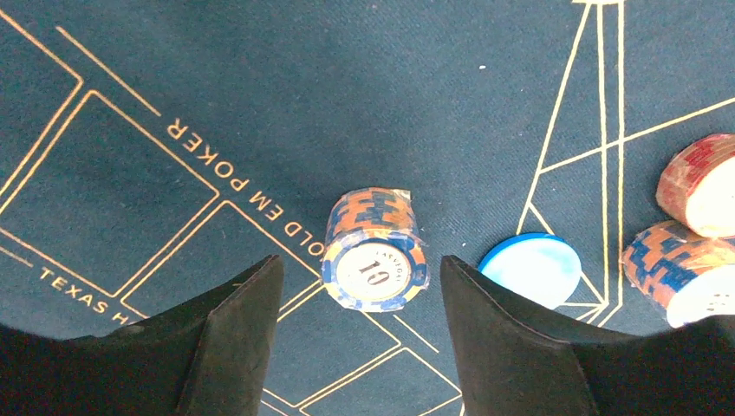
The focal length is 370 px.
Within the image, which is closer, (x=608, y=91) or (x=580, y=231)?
(x=608, y=91)

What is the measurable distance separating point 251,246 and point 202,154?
48 mm

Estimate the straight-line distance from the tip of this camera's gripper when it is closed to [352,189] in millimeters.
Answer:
31

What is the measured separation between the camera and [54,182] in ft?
0.511

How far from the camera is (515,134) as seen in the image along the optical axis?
0.150 m

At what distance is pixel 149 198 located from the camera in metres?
0.161

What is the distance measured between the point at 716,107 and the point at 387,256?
143 millimetres

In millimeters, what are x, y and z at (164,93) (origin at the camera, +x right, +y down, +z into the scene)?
(-77, -45, 139)

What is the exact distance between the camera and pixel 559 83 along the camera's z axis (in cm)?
14.0

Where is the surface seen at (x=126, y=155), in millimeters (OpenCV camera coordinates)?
(-99, -23, 151)

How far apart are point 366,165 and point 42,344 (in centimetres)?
12.4

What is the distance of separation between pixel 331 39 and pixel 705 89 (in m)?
0.144

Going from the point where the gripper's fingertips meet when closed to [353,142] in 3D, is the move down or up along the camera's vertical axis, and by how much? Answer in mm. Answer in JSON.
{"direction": "up", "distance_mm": 47}

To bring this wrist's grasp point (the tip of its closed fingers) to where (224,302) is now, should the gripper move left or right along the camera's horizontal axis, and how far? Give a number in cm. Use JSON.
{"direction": "left", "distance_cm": 3.4}

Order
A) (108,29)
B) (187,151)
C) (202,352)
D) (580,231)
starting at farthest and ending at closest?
(580,231) > (187,151) > (108,29) > (202,352)

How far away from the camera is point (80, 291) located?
185 millimetres

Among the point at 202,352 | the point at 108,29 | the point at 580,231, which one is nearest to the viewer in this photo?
the point at 202,352

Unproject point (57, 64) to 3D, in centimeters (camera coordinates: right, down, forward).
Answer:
(-11.3, -5.3, 13.3)

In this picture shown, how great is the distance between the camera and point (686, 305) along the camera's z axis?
0.507ft

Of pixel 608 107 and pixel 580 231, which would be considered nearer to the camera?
pixel 608 107

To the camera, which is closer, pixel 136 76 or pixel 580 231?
pixel 136 76

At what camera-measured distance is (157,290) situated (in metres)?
0.186

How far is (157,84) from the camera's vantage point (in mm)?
137

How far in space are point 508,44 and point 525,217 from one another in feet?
0.247

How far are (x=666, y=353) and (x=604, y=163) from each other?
138 mm

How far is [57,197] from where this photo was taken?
0.522 ft

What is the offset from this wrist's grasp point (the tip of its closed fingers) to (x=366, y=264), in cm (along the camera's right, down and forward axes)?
(0.1, 0.1, -1.0)
